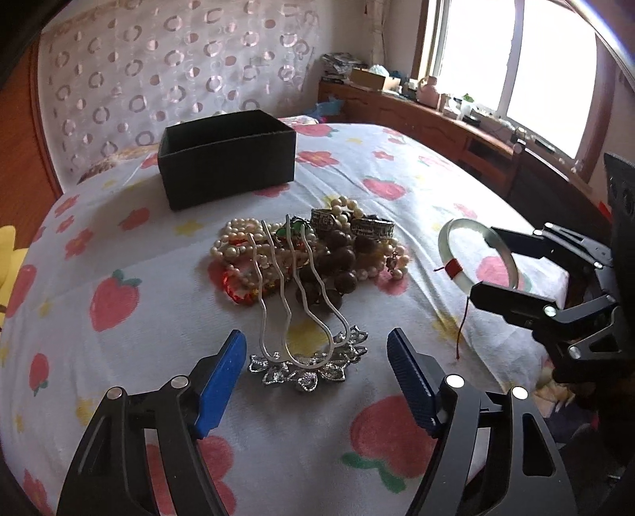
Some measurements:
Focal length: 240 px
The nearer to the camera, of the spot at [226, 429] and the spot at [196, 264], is the spot at [226, 429].
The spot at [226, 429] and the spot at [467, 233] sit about 25.9 cm from each other.
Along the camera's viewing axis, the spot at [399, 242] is 19.3 cm out.
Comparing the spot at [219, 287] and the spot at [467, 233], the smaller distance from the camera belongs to the spot at [219, 287].
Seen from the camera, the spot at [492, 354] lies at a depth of 12.8 cm.
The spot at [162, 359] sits 11.0 cm from the camera.
